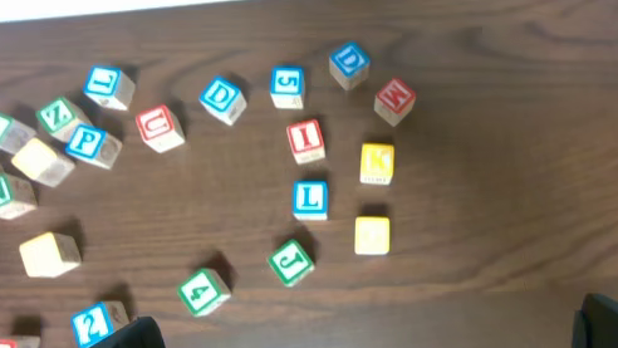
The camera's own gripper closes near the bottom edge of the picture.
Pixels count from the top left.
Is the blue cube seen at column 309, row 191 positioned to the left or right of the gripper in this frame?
Left.
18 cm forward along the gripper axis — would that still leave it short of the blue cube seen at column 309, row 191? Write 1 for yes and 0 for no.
1
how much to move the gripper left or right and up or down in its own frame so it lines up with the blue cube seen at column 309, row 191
4.6 cm to the left / 8.2 cm down.
